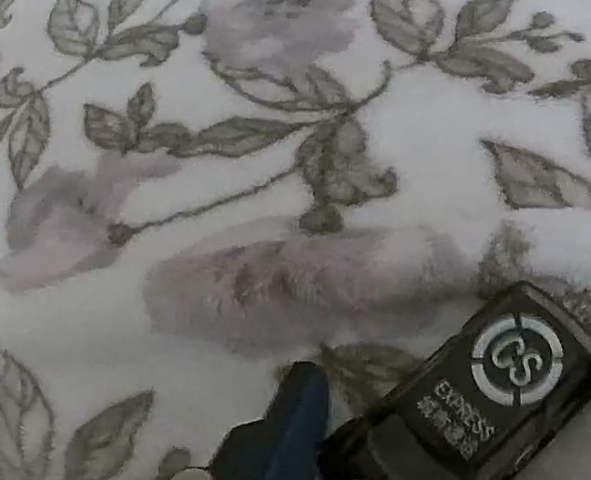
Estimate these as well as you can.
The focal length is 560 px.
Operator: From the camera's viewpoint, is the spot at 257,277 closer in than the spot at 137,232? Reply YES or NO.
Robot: YES.
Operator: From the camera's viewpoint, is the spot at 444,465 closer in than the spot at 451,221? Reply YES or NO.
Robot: YES.
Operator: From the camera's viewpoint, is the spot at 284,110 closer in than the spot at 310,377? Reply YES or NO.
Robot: NO.
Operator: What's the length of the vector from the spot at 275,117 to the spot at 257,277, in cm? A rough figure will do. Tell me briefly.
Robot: 6 centimetres
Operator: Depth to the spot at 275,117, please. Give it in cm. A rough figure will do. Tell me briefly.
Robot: Looks like 17 centimetres.
